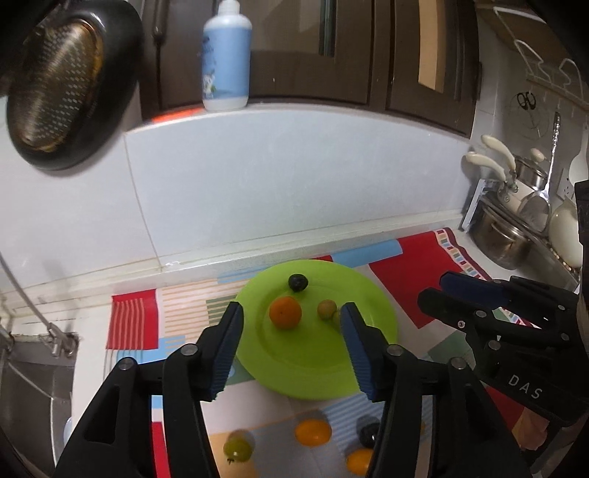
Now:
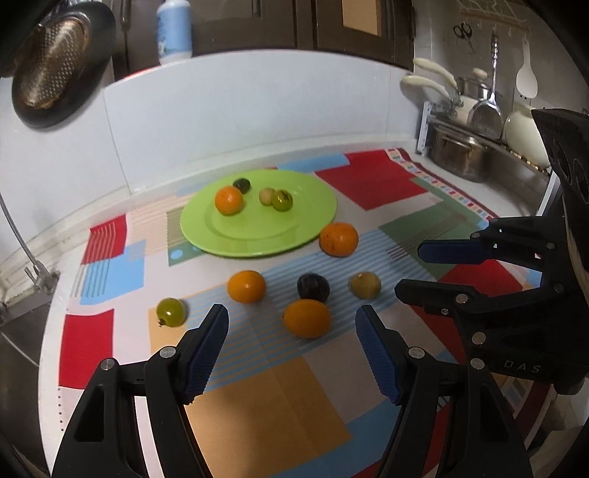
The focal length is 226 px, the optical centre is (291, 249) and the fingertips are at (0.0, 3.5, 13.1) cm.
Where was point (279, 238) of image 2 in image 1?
[342, 375]
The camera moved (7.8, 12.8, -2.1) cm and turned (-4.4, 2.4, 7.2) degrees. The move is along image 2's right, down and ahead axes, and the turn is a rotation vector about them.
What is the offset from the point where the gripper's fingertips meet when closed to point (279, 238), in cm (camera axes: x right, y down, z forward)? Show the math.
Same point in image 1: (342, 375)
Lens distortion: too large to triangulate
Depth ≈ 25.7 cm
Right of the camera = (x - centre x) × depth / focal length = (279 - 291) × 25.7 / 226 = -1.4 cm
Down from the camera = (y - centre y) × depth / focal length = (238 - 249) × 25.7 / 226 = -1.3 cm
From the fingertips = (right, down, depth) - fingertips = (-1.4, -1.3, 25.7) - (0.0, 3.5, 13.1) = (-1.4, -4.8, 12.6) cm
Would closing now pinch that exact spot? no
